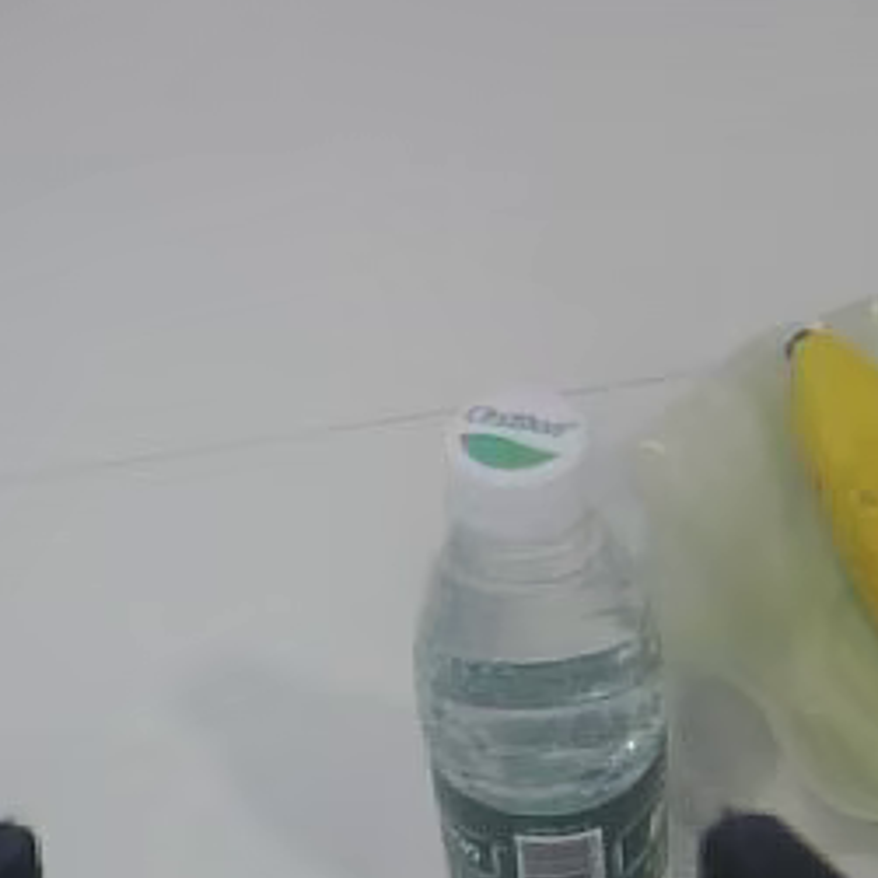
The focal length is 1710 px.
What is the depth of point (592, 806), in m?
0.401
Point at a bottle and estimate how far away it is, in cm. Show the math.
Pixel: (533, 641)
Opposite edges: (417, 697), (658, 678)
Apparent span = √((658 − 417)² + (697 − 678)²) = 242 px
Actual span ≈ 5.6 cm
Depth = focal length × actual span ÷ apparent span = 1710 × 5.6 ÷ 242 = 39.6 cm
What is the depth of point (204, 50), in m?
0.845
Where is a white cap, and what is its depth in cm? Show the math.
Pixel: (519, 442)
Opposite edges: (519, 390), (519, 540)
Apparent span = 540 − 390 = 150 px
Actual span ≈ 3.1 cm
Depth = focal length × actual span ÷ apparent span = 1710 × 3.1 ÷ 150 = 35.3 cm
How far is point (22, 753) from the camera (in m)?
0.541
